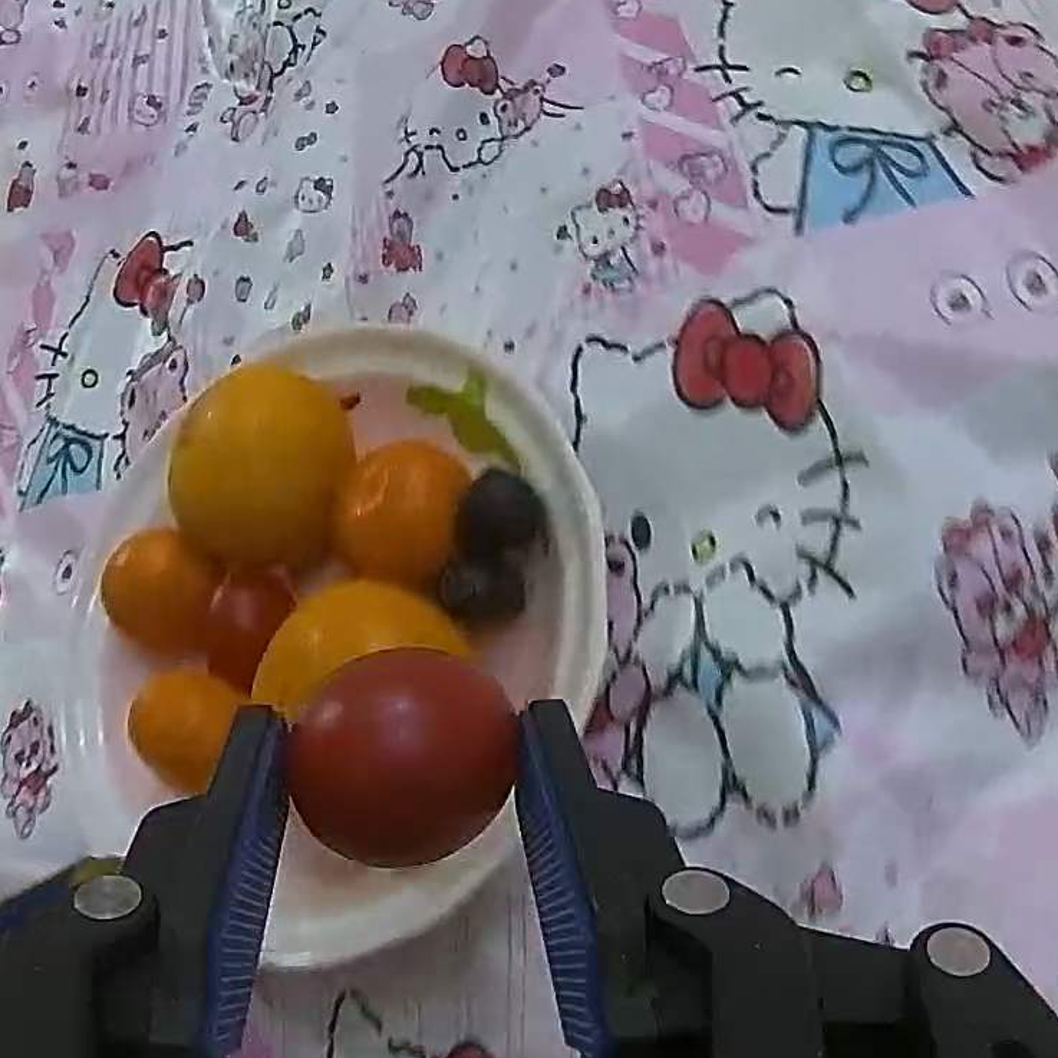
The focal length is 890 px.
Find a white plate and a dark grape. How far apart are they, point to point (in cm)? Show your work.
White plate: pixel (336, 907), depth ~ 22.0 cm
Dark grape: pixel (504, 513), depth ~ 22.8 cm
Gap in the image plane ~ 11.4 cm
Depth gap = 22.8 - 22.0 = 0.8 cm
Distance = sqrt(gap in the image plane**2 + depth gap**2) = sqrt(11.4**2 + 0.8**2) = 11.4 cm
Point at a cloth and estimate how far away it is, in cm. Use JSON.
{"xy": [975, 59], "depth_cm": 19.2}
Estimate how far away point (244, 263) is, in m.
0.340
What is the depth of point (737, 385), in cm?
21.2
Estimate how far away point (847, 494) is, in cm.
18.6
